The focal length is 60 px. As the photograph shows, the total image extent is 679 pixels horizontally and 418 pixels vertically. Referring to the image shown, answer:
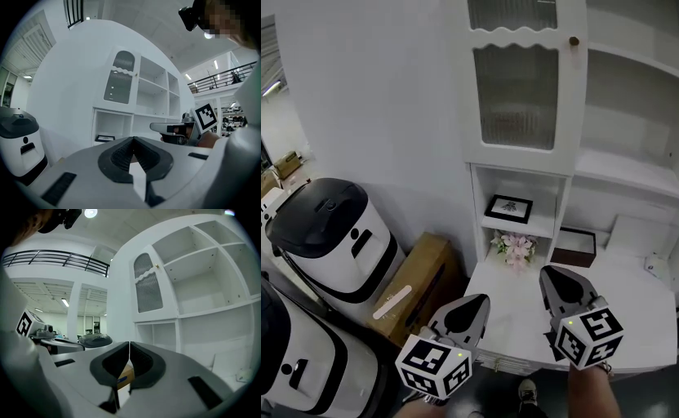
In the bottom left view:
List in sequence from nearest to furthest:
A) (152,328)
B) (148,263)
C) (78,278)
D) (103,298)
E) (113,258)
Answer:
(148,263), (152,328), (78,278), (113,258), (103,298)

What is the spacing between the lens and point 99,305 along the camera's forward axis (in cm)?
348.7

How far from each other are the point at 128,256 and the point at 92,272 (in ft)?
4.875

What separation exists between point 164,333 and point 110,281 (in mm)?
1980

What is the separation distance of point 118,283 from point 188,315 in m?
1.363

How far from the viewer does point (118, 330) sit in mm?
1115

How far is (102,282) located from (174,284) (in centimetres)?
194.0

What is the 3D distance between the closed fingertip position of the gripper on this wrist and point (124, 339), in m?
0.944

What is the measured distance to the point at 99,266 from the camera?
6.315ft

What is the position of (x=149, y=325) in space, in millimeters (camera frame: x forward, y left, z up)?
(547, -168, -120)

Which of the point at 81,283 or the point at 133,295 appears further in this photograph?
the point at 81,283

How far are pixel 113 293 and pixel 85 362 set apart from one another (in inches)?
61.51

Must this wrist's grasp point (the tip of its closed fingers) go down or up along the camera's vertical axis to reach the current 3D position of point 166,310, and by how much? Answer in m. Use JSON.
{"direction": "up", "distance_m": 0.059}

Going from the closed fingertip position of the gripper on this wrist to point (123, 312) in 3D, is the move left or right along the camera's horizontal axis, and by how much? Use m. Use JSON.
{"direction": "left", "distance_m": 0.112}

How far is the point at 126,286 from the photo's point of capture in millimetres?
1043

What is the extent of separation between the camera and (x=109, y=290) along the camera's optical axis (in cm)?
170.2

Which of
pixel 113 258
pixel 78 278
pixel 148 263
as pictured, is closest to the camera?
pixel 148 263

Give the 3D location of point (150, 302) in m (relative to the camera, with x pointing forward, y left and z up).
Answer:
(0.362, -0.121, 0.057)

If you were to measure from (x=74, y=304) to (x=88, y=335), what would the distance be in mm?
899

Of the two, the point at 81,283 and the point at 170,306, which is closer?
the point at 170,306

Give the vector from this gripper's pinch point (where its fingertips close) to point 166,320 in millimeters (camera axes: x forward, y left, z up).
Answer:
(190, -193, 10)

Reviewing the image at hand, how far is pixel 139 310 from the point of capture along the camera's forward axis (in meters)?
0.428

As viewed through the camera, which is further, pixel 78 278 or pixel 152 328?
pixel 78 278

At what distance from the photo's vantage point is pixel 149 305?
0.368 metres

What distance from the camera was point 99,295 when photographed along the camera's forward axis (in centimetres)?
242.3

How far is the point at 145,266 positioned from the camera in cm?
40.4

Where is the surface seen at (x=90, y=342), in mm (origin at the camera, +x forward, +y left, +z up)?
(694, 534, -399)
